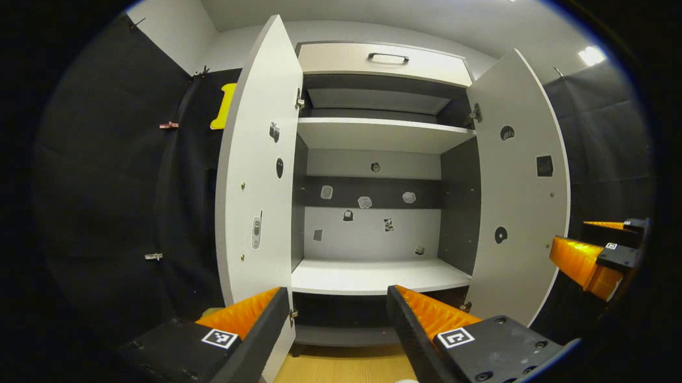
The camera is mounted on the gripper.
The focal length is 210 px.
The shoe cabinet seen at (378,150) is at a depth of 711mm.
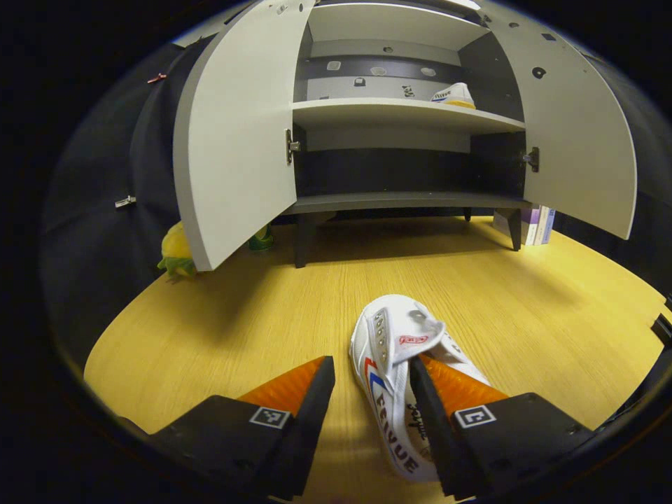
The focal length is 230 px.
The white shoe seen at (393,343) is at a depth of 154mm.
